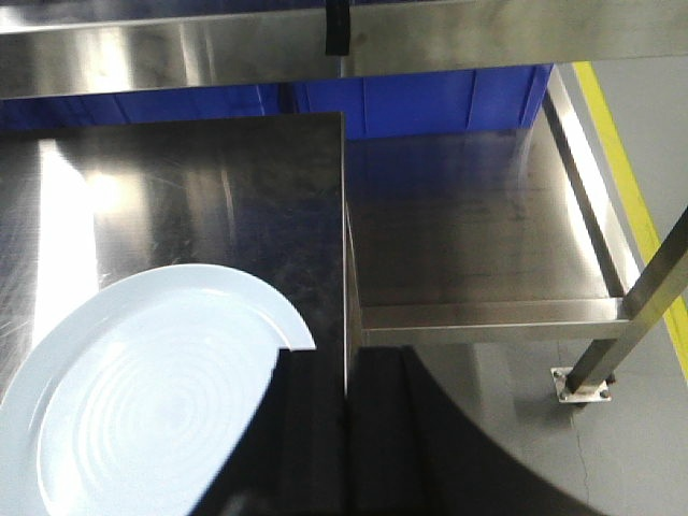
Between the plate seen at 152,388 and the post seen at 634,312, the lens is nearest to the plate.
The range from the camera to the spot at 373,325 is 80.3 centimetres.
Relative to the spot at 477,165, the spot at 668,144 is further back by 47.4 centimetres.
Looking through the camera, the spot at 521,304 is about 80.3 centimetres away.
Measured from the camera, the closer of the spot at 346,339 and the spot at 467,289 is the spot at 346,339.
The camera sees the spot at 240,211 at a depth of 41.6 centimetres.
